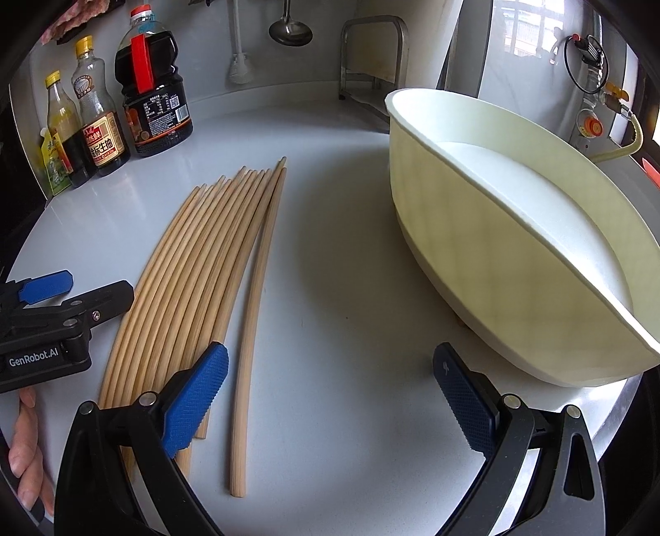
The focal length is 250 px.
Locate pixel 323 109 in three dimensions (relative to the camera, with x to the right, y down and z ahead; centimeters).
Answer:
(-1.3, -28.1, 34.7)

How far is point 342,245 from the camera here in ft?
0.526

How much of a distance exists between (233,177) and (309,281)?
0.144 m

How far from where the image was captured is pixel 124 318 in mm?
120

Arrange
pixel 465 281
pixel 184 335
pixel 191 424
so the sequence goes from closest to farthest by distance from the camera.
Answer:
pixel 191 424 → pixel 465 281 → pixel 184 335

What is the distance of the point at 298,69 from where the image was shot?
0.343 metres

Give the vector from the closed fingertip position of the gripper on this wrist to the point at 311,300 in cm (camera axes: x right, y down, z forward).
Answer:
(-1.2, -2.6, 0.6)

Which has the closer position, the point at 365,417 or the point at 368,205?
the point at 365,417

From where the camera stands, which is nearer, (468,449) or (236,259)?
(468,449)

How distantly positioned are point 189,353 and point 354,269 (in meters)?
0.103

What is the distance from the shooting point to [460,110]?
7.61 inches

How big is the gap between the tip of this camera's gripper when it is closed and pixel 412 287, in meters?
0.057

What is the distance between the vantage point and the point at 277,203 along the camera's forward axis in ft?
0.605

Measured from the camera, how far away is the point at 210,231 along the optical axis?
6.47 inches

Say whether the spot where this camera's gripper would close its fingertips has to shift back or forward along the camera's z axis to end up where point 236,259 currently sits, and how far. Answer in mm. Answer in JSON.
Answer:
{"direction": "forward", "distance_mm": 20}

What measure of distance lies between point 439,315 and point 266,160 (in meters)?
0.216

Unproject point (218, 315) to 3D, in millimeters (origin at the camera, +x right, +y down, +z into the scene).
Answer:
(-60, 18, 125)

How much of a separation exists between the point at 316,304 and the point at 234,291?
0.153 feet

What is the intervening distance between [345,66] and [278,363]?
49.2cm

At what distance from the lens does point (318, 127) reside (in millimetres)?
293

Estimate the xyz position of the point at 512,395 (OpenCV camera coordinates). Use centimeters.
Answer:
(6.4, 4.0, 6.6)

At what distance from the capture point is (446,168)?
0.074 meters

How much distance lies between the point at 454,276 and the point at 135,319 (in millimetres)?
176

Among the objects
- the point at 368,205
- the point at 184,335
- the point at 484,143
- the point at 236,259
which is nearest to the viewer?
the point at 184,335

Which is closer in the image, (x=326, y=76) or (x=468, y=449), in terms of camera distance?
(x=468, y=449)

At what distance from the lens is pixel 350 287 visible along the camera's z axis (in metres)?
0.141

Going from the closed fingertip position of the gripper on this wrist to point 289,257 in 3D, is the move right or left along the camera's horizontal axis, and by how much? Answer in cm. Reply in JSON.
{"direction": "left", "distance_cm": 2.7}
